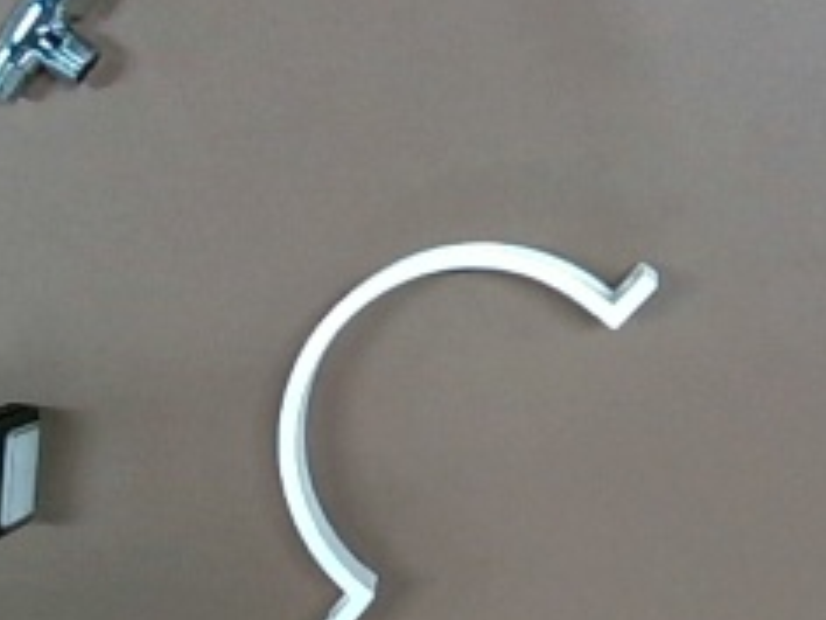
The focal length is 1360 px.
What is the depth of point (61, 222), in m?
0.56
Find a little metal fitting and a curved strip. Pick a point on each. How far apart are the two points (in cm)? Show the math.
Little metal fitting: at (40, 26), depth ≈ 53.2 cm
Curved strip: at (453, 260), depth ≈ 54.9 cm
Gap across the image ≈ 18.6 cm
Depth gap = 54.9 - 53.2 = 1.7 cm
Straight-line distance = sqrt(gap across the image^2 + depth gap^2) = sqrt(18.6^2 + 1.7^2) = 18.7 cm
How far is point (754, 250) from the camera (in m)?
0.56
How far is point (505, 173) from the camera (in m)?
0.56
